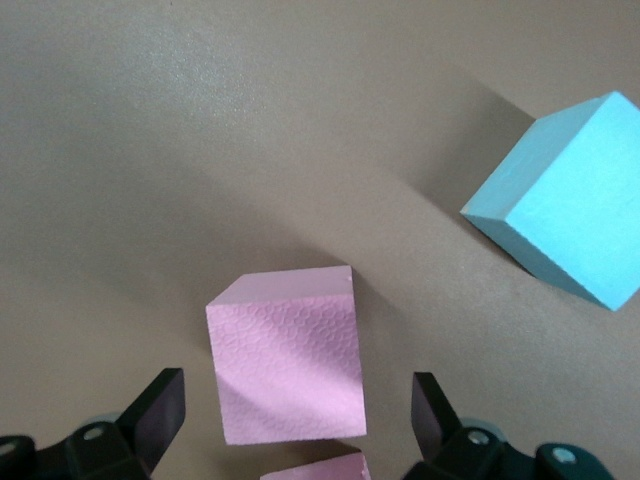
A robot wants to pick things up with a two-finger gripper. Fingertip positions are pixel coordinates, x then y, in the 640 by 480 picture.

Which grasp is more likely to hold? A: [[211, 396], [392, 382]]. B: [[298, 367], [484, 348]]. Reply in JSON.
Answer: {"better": "A", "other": "finger_hits_object"}

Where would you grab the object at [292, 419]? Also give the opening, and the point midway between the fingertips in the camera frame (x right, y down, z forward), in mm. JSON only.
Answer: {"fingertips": [[208, 338], [382, 333]], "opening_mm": 83, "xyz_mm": [-14, 44, 184]}

